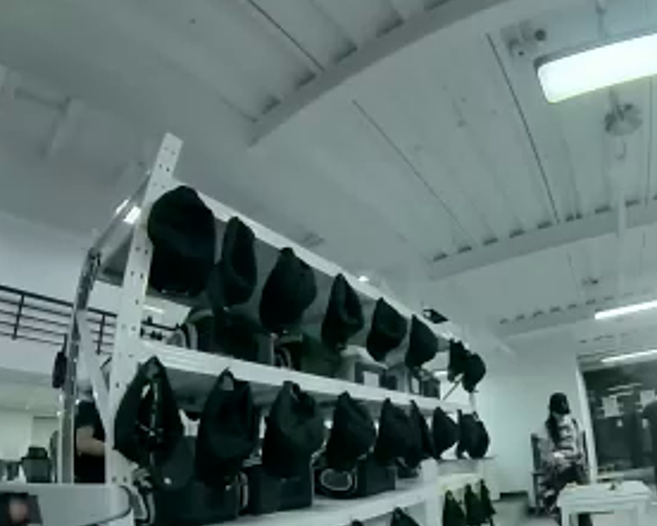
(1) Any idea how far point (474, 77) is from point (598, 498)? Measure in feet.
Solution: 8.4 feet
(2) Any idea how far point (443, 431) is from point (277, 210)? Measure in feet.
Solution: 6.2 feet
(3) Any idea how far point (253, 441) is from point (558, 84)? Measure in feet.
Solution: 5.4 feet
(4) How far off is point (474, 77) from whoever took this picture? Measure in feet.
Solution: 5.6 feet
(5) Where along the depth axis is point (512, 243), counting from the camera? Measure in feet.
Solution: 9.1 feet
